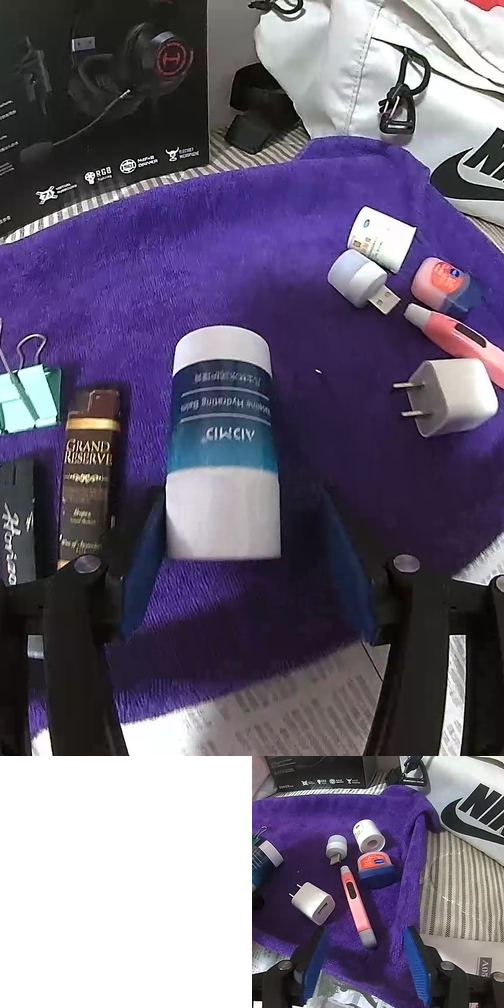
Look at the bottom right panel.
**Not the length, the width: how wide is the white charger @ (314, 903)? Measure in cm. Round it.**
4 centimetres

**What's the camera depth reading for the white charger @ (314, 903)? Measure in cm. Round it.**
15 centimetres

